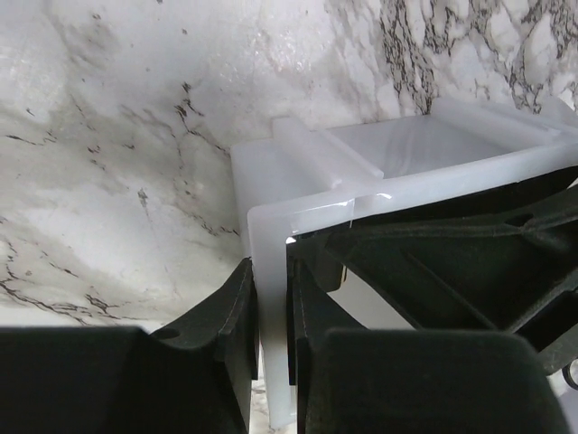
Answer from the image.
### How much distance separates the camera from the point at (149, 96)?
About 5.6in.

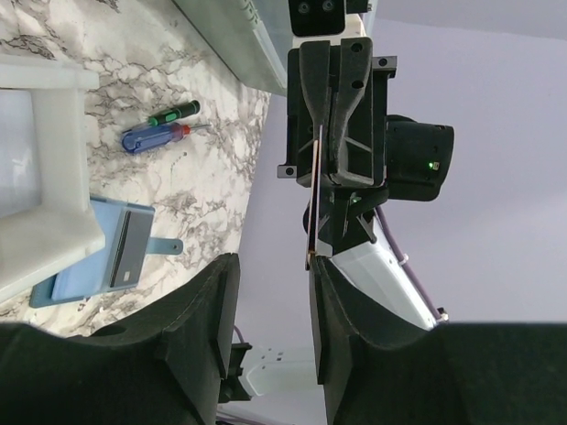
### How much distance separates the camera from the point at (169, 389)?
About 2.6in.

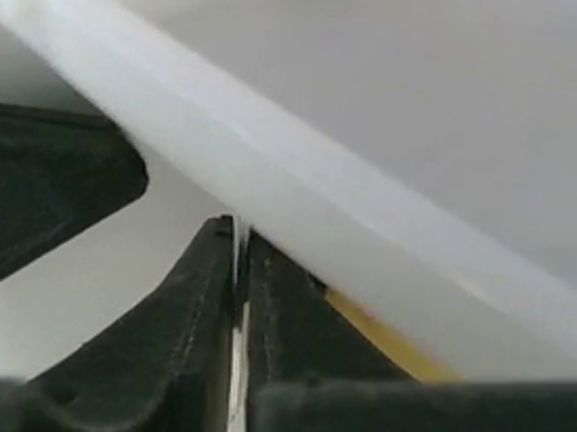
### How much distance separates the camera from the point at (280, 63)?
About 4.0in.

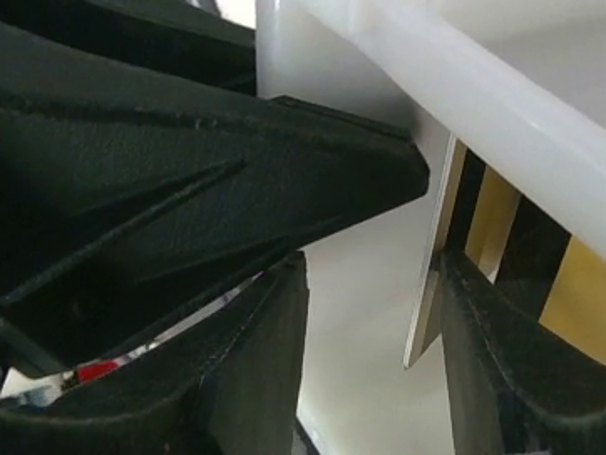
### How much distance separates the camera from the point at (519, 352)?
About 3.3in.

